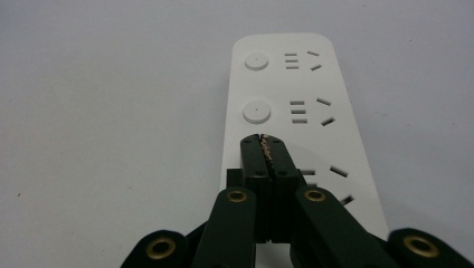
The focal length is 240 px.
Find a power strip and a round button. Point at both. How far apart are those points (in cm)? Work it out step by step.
Power strip: at (288, 104), depth ~ 13.2 cm
Round button: at (257, 58), depth ~ 15.2 cm
Offset in the image plane ~ 3.5 cm
Depth offset = 15.2 - 13.2 = 2.0 cm
Straight-line distance = sqrt(offset in the image plane**2 + depth offset**2) = sqrt(3.5**2 + 2.0**2) = 4.0 cm
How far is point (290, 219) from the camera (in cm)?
7.1
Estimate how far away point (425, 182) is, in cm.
13.1
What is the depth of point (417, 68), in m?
0.181
